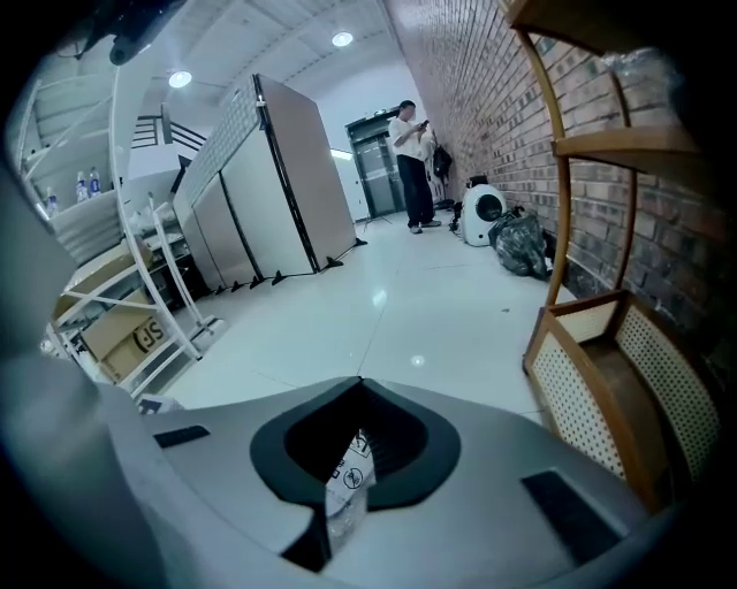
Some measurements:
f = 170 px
Q1. closer to camera: the spot at pixel (x=294, y=157) or the spot at pixel (x=312, y=305)?
A1. The spot at pixel (x=312, y=305) is closer.

Q2. closer to camera: the spot at pixel (x=274, y=269) or the spot at pixel (x=500, y=298)?
A2. The spot at pixel (x=500, y=298) is closer.

Q3. closer to camera: the spot at pixel (x=297, y=307) or the spot at pixel (x=266, y=219)?
A3. The spot at pixel (x=297, y=307) is closer.

Q4. I want to know how far the spot at pixel (x=380, y=131) is from the camera. Measure in cm.
A4. The spot at pixel (x=380, y=131) sits about 390.2 centimetres away.

